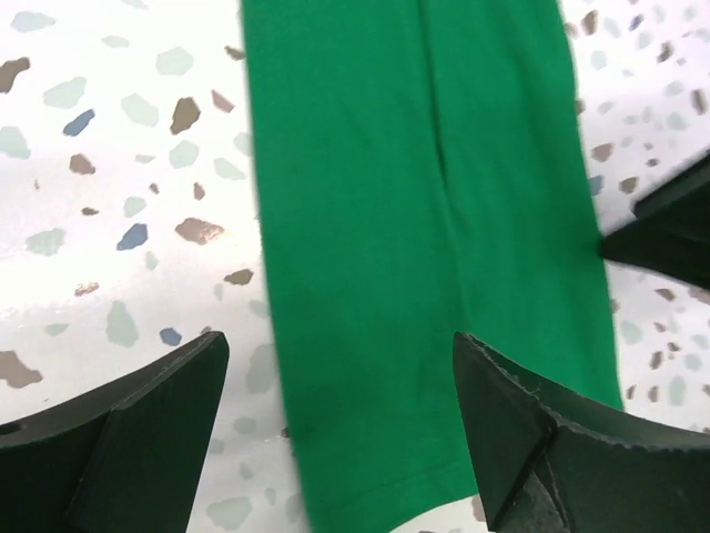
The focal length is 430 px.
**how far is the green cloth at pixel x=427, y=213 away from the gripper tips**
~11.9 centimeters

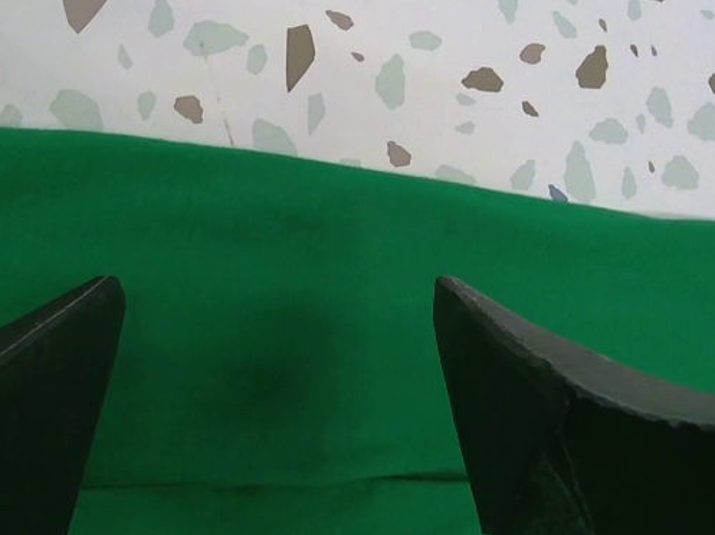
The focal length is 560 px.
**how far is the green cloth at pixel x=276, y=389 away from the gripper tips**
~4.8 centimeters

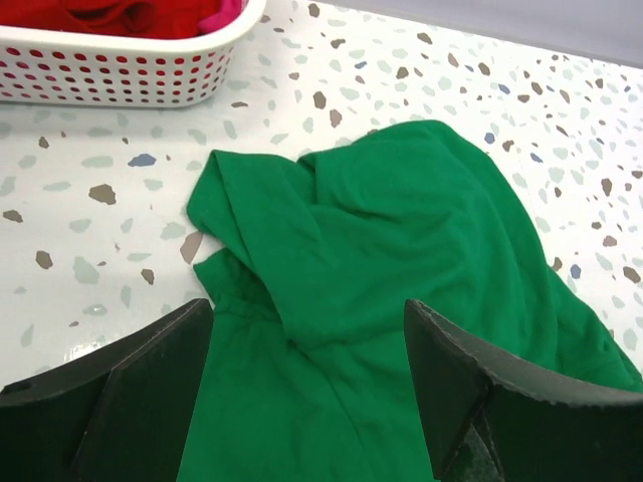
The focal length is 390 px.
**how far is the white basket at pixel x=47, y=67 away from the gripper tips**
~23.8 centimeters

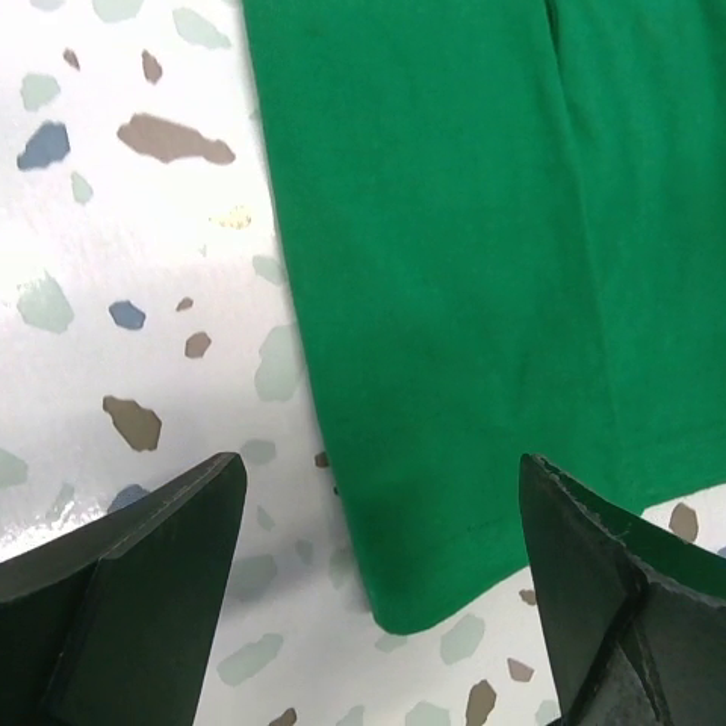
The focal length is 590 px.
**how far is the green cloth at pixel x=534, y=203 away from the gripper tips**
~11.3 centimeters

